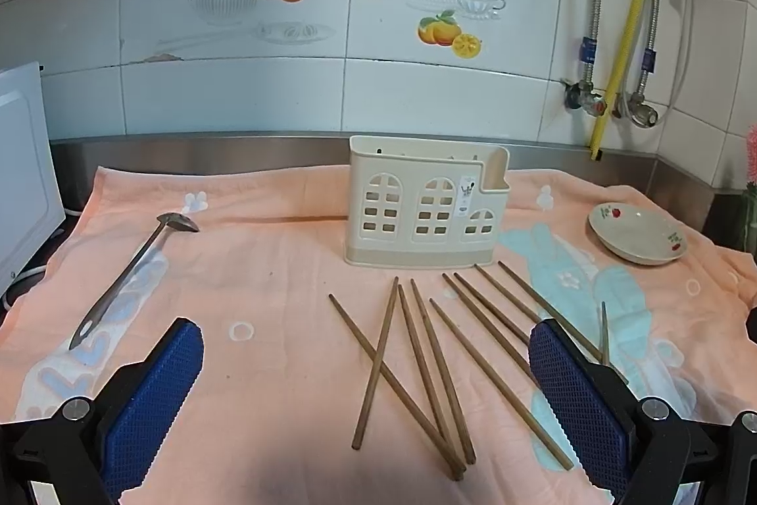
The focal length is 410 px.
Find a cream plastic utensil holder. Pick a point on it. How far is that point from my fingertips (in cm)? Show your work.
Where the fingertips would meet: pixel (365, 313), depth ~ 13.1 cm
Cream plastic utensil holder: pixel (429, 203), depth ~ 45.3 cm
Forward = object depth - fingertip depth = 45.3 - 13.1 = 32.2 cm
Right of the fingertips ~ 7.1 cm
Down from the fingertips ~ -4.0 cm
Distance = sqrt(forward**2 + right**2 + down**2) = sqrt(32.2**2 + 7.1**2 + (-4.0)**2) = 33.2 cm
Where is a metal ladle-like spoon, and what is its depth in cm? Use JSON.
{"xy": [170, 220], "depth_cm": 47.3}
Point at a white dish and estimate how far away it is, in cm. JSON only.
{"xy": [641, 236], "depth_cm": 57.9}
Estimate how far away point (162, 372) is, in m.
0.083
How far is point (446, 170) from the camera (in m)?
0.434
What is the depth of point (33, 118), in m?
0.388
